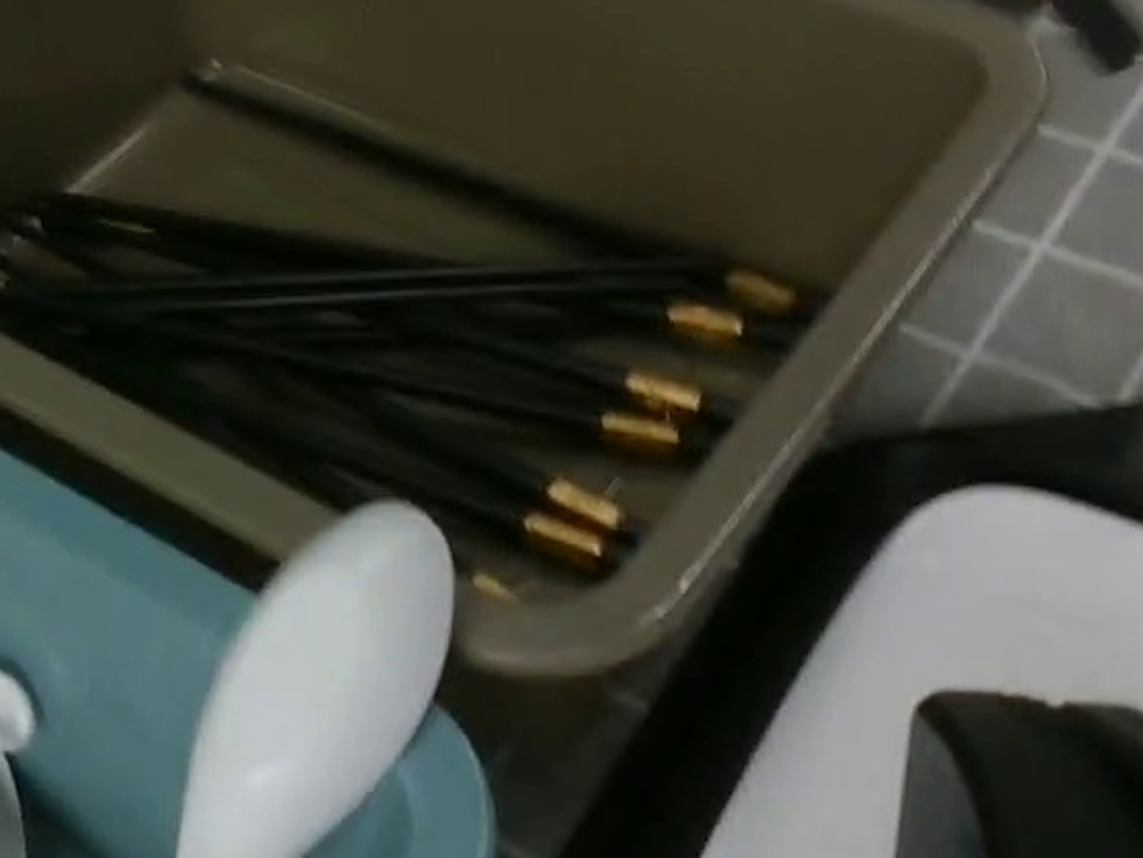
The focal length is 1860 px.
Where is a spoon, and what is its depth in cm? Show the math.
Pixel: (327, 677)
Edge pixels: (196, 735), (341, 819)
Size in pixels = √((341 - 196)² + (819 - 735)²) = 168 px
True size ≈ 2.9 cm
Distance from the camera = focal length × true size / size in pixels = 1860 × 2.9 / 168 = 32.1 cm
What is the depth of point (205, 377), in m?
0.516
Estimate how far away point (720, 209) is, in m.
0.523
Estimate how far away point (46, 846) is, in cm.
41.3
